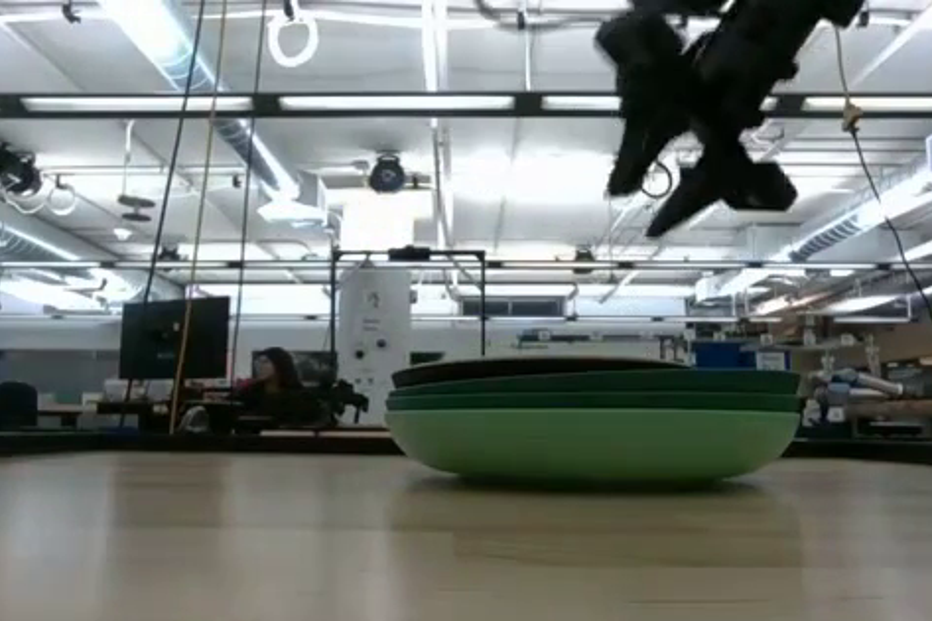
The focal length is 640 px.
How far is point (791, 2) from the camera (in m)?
0.421
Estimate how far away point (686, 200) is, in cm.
45.1
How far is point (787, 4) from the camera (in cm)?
42.1
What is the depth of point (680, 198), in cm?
45.8
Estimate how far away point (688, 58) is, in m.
0.458
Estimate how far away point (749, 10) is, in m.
0.426
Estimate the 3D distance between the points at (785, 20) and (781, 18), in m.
0.003
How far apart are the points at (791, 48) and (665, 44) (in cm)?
10.7
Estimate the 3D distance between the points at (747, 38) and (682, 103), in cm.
7.0
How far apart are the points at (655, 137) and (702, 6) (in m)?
0.135
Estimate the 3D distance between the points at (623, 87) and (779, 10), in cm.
11.0
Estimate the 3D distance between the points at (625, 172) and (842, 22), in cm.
19.7
